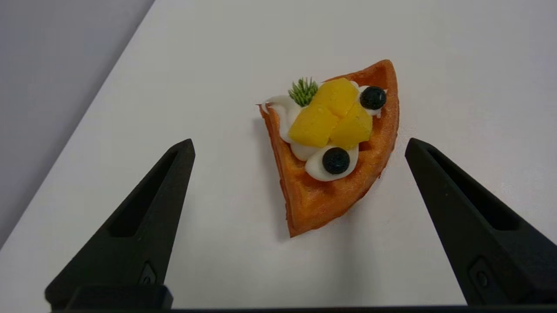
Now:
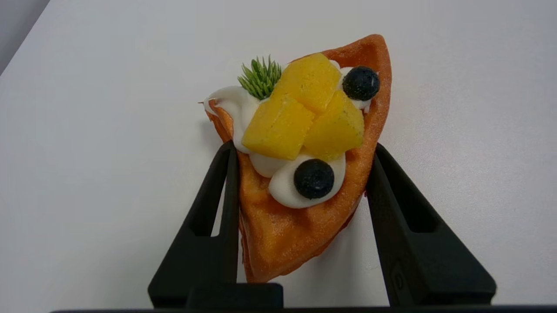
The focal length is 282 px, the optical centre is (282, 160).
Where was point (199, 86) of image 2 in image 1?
[255, 93]
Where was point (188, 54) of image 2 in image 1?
[246, 69]
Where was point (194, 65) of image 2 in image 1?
[251, 77]
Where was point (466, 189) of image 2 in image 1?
hidden
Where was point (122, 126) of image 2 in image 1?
[197, 121]
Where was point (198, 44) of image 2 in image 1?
[254, 62]
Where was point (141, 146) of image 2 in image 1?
[211, 135]
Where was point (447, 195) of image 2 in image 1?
hidden
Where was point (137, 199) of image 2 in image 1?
[207, 173]
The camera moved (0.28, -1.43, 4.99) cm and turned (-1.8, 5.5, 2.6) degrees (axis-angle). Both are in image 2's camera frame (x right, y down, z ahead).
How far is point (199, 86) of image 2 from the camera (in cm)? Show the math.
In image 1: (255, 93)
Lens distortion: small
Corrected for the turn = (255, 93) rotated by (1.8, -5.5, -2.6) degrees = (224, 84)
Disparity in x = 224 - 199 = 25 px
Pixels from centre = 224 - 282 = -58 px
Depth = (focal length * move right - pixels from centre * move ahead) / disparity = (282 * 0.28 - (-58) * 4.99) / 25 = (78.96 - (-289.42)) / 25 = 368.38 / 25 = 14.7 cm
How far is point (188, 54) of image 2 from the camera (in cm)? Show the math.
In image 1: (246, 69)
Lens distortion: small
Corrected for the turn = (246, 69) rotated by (1.8, -5.5, -2.6) degrees = (213, 60)
Disparity in x = 213 - 188 = 25 px
Pixels from centre = 213 - 282 = -69 px
Depth = (focal length * move right - pixels from centre * move ahead) / disparity = (282 * 0.28 - (-69) * 4.99) / 25 = (78.96 - (-344.31)) / 25 = 423.27 / 25 = 16.9 cm
